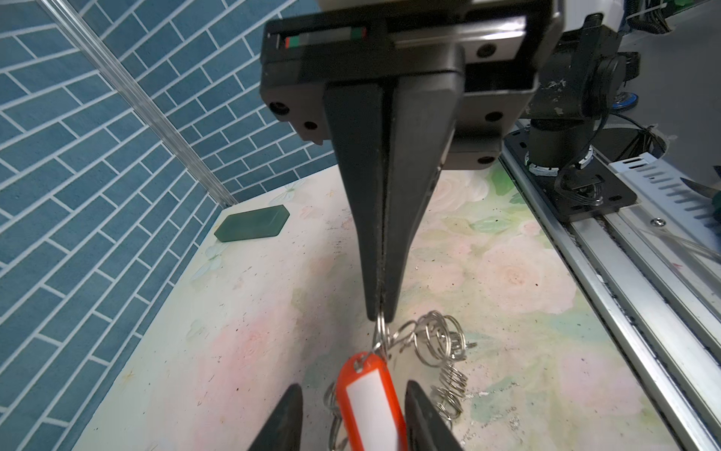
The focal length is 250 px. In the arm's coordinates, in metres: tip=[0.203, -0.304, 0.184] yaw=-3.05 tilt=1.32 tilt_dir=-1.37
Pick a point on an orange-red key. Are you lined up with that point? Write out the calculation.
Orange-red key: pixel (368, 398)
Where the gripper would land, going straight down: (348, 393)
Error right in the picture ≈ 0.010 m
Error up in the picture ≈ -0.005 m
Picture right, in the arm's axes = (cos(yaw), sin(yaw)) = (cos(-3.05), sin(-3.05)) = (-0.996, -0.091)
Picture up, in the arm's axes = (-sin(yaw), cos(yaw)) = (0.091, -0.996)
Move = error right * picture right + error up * picture up = 0.010 * (-0.996, -0.091) + (-0.005) * (0.091, -0.996) = (-0.010, 0.004) m
New position = tip + move = (0.203, -0.304) + (-0.010, 0.004) = (0.193, -0.300) m
Distance to move = sqrt((-0.010)^2 + 0.004^2) = 0.011 m
Lined up (within 0.02 m)? 0.011 < 0.02, so yes
